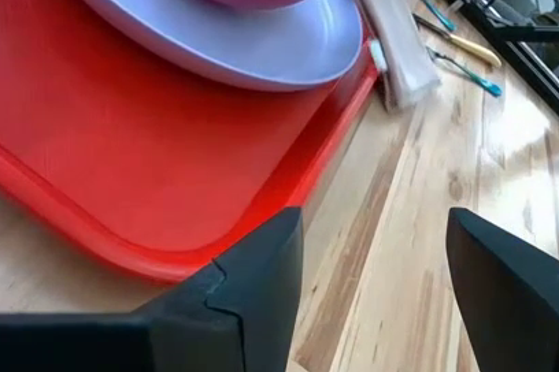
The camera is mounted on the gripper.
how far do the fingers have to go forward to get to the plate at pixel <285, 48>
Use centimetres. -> I'd say 23.6cm.
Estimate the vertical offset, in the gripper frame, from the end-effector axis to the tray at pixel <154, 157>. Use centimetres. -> It's 2.1cm down.
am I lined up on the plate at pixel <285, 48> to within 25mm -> No.
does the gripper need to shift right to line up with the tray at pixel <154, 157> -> No.
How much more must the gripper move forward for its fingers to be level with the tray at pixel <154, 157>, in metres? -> 0.108m ahead.
